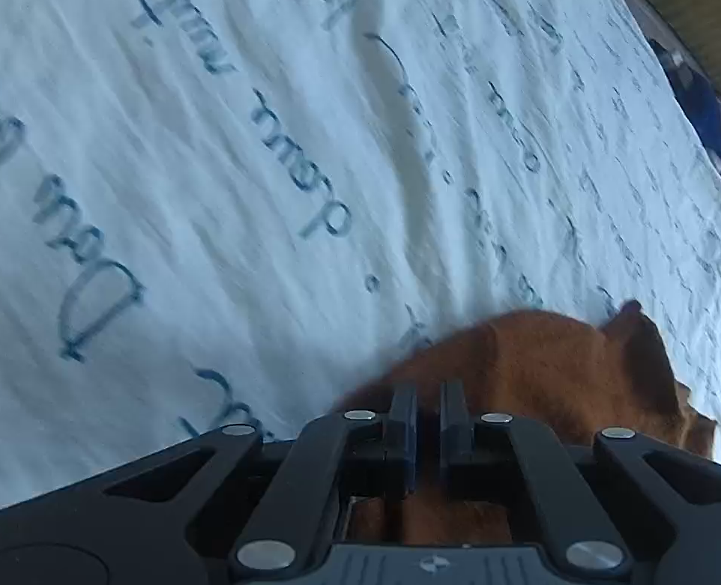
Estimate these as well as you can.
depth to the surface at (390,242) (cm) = 18
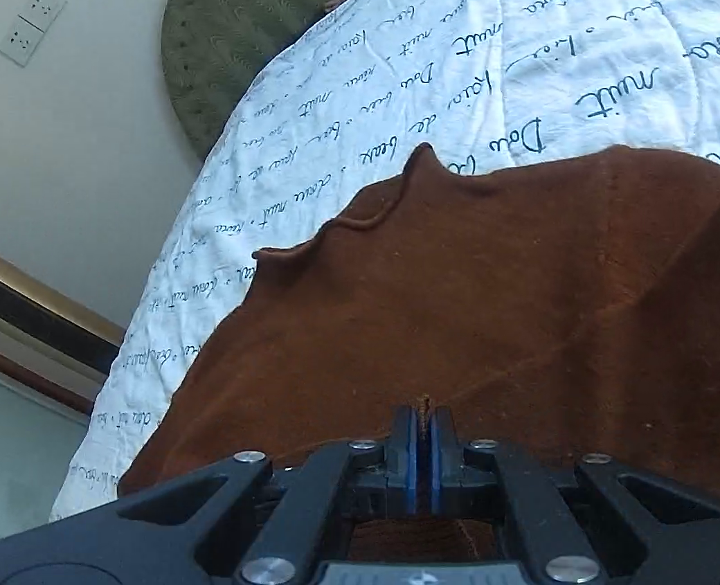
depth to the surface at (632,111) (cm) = 20
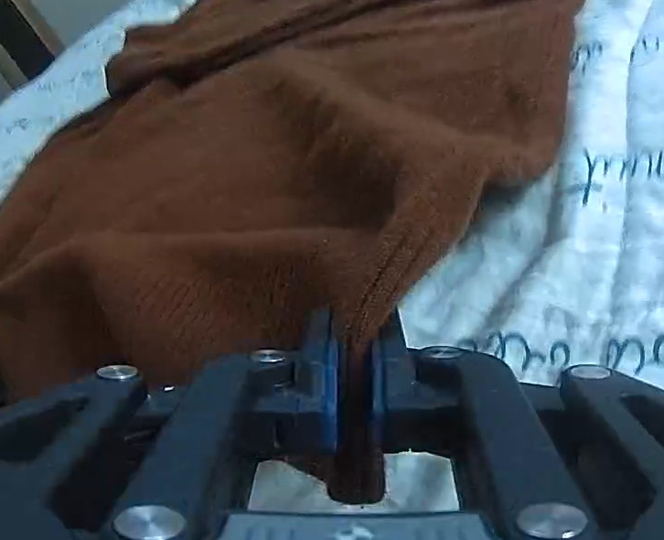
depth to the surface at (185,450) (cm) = 7
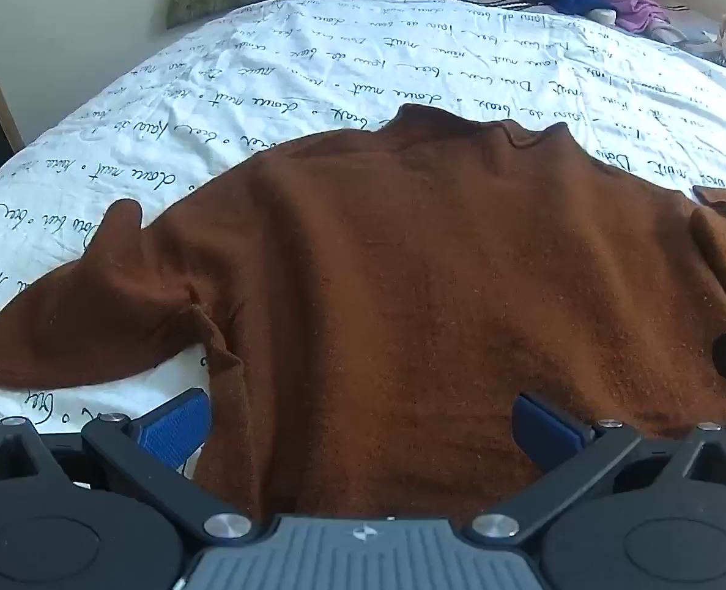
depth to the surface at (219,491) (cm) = 18
